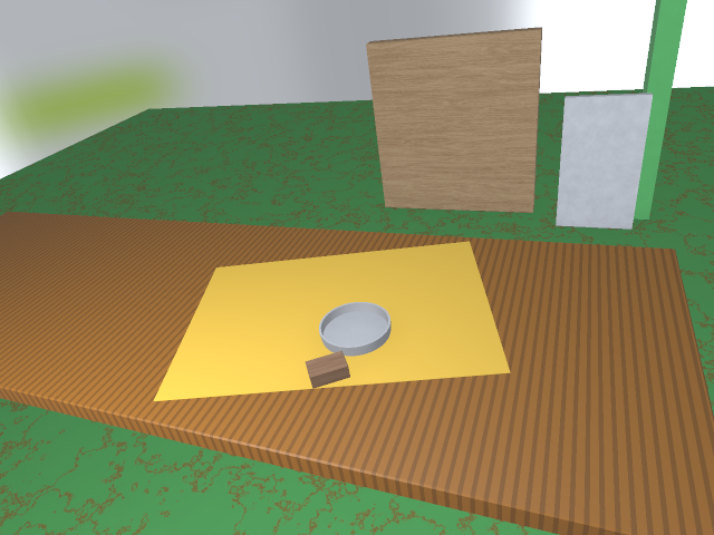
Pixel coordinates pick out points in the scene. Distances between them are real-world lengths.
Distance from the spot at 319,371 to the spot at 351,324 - 5 inches
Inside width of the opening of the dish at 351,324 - 4 inches
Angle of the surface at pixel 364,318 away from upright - 90°
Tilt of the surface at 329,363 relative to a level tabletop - 1°
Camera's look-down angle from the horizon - 32°
